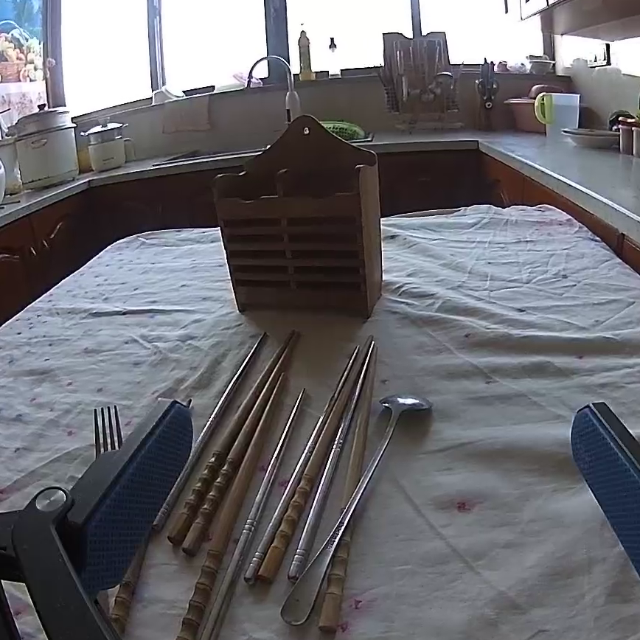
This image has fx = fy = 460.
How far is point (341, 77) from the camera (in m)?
1.74
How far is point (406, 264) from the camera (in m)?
0.51
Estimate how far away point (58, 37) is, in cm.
167.5
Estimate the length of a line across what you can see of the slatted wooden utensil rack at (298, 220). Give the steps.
Physical span ≈ 18.2 cm
Opposite edges: (294, 120), (300, 309)
Apparent span = √((300 − 294)² + (309 − 120)²) = 189 px
